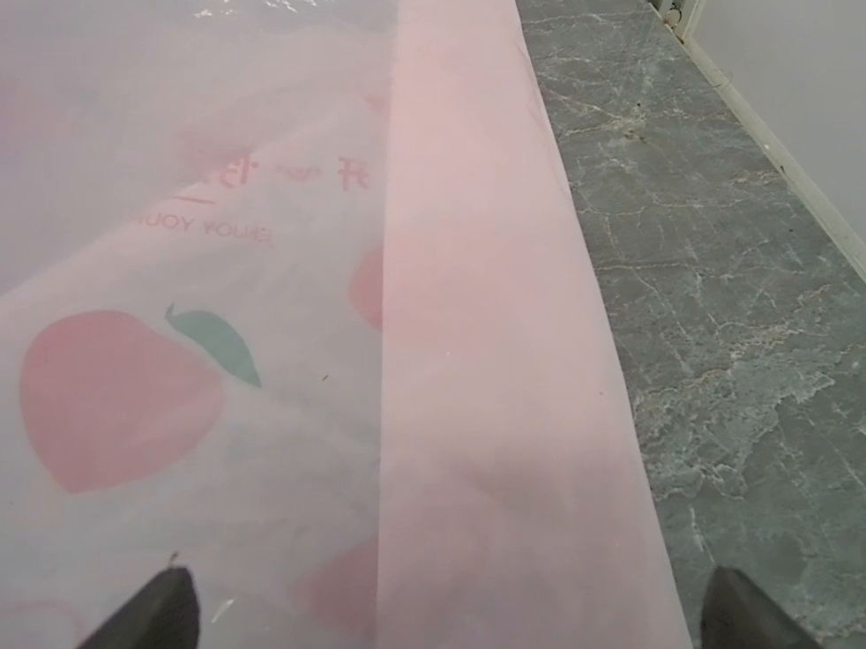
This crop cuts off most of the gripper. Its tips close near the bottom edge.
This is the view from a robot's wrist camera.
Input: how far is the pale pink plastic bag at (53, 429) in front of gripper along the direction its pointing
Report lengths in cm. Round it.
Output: Roughly 8 centimetres.
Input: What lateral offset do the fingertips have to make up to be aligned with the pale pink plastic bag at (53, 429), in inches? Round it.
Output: Best guess: 5 inches left.
